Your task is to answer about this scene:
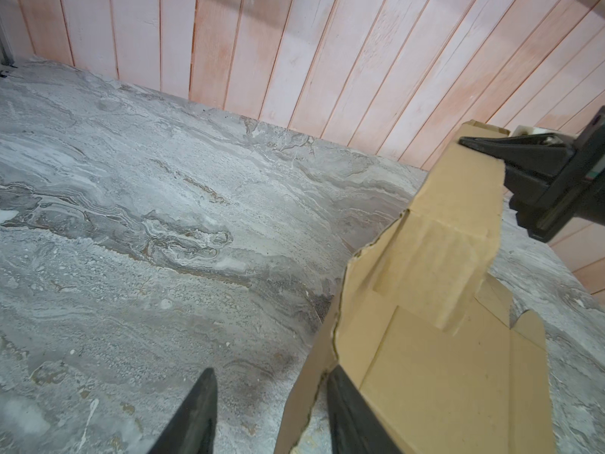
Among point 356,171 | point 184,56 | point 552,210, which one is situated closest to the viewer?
point 552,210

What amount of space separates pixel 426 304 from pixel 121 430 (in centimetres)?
22.7

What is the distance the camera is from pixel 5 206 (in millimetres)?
219

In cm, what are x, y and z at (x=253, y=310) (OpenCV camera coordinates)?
(-5.5, 8.4, 26.8)

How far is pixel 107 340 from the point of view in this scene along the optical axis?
195 mm

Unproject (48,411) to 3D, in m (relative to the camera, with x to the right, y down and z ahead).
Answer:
(-0.181, 0.123, 0.156)

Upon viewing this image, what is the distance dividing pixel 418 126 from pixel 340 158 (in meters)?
0.20

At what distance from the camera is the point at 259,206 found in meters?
0.37

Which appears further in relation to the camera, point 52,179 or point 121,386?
point 52,179

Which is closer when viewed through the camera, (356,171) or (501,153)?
(501,153)

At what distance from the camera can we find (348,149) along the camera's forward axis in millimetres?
585

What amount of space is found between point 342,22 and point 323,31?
0.03 meters

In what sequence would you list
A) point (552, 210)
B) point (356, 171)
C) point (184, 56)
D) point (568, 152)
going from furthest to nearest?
point (356, 171) → point (184, 56) → point (552, 210) → point (568, 152)

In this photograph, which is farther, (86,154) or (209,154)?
(209,154)

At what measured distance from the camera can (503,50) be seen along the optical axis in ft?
1.74

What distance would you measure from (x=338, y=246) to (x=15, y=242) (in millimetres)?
364

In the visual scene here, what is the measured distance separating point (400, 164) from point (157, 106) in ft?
1.76

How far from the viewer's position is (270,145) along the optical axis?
18.65 inches

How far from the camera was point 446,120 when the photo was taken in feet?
2.00

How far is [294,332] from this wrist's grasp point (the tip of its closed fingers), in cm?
18.9

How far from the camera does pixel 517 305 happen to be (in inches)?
19.05

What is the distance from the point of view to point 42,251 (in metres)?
0.21

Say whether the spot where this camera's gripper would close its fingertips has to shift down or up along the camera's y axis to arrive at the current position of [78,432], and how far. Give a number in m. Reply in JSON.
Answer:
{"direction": "down", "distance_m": 0.082}

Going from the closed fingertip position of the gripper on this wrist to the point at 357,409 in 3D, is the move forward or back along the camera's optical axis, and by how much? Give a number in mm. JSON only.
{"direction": "back", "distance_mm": 20}

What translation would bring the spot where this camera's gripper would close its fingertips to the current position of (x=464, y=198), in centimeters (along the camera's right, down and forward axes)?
(11.5, -7.0, 8.7)

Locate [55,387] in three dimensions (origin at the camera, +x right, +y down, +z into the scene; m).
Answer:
(-0.184, 0.112, 0.164)

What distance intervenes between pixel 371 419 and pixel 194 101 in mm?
520
